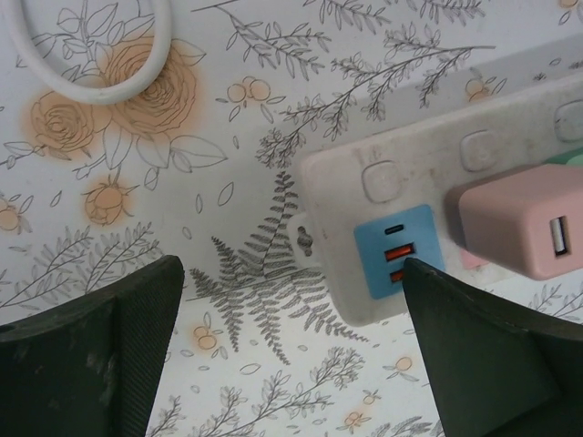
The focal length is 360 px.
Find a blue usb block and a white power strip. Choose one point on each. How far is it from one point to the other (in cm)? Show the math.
Blue usb block: pixel (392, 238), depth ≈ 14.8 cm
White power strip: pixel (387, 173), depth ≈ 14.2 cm
Gap across the image ≈ 2.7 cm
Depth gap = 14.8 − 14.2 = 0.6 cm
Distance = √(gap across the image² + depth gap²) = √(2.7² + 0.6²) = 2.8 cm
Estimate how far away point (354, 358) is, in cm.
19.1
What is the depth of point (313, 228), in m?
0.149
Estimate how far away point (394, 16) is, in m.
0.161
